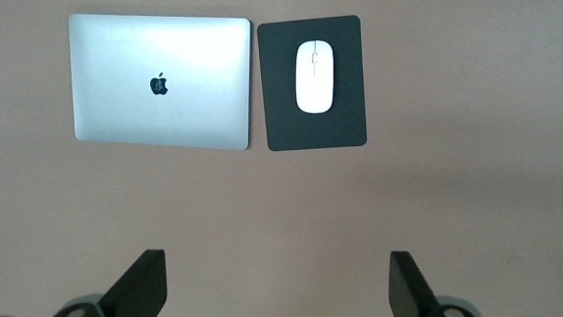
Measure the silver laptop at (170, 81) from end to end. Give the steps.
True size ≈ 30.6 cm
Endpoints: (72, 79), (249, 83)
Size in pixels = √((249 - 72)² + (83 - 79)²) = 177 px
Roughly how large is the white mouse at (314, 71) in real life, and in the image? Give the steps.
True size ≈ 11.4 cm
Endpoints: (314, 40), (314, 113)
Size in pixels = 113 - 40 = 73 px
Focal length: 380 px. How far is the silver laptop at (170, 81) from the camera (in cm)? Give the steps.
Depth = focal length × true size / size in pixels = 380 × 30.6 / 177 = 65.7 cm
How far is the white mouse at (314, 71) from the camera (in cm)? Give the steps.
Depth = focal length × true size / size in pixels = 380 × 11.4 / 73 = 59.3 cm
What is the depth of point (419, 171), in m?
0.628
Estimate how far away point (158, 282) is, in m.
0.145
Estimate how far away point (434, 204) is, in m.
0.635
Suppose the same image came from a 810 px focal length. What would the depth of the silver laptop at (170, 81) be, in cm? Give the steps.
Depth = focal length × true size / size in pixels = 810 × 30.6 / 177 = 140.0 cm
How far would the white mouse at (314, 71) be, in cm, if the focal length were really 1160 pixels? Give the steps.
Depth = focal length × true size / size in pixels = 1160 × 11.4 / 73 = 181.2 cm
